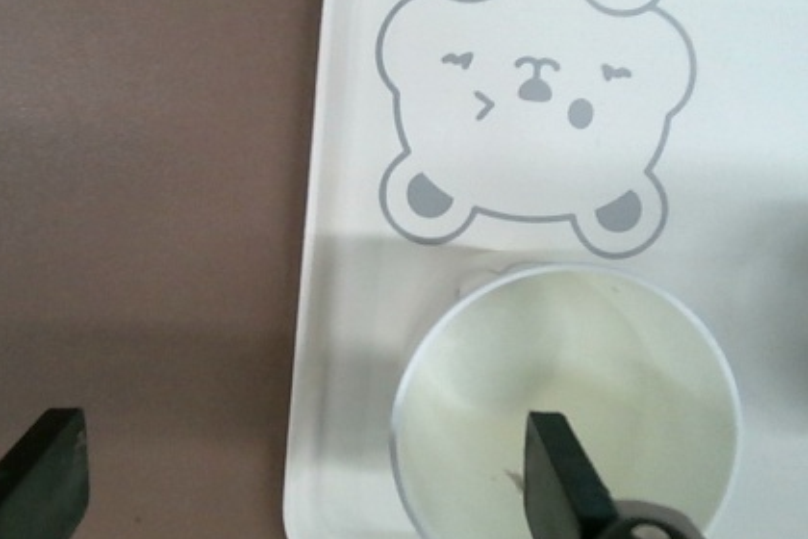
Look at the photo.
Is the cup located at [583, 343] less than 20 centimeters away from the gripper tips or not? yep
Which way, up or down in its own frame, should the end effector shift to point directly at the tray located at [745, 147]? up
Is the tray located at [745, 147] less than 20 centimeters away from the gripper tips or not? yep
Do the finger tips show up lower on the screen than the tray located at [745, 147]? yep
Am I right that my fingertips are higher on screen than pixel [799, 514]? yep
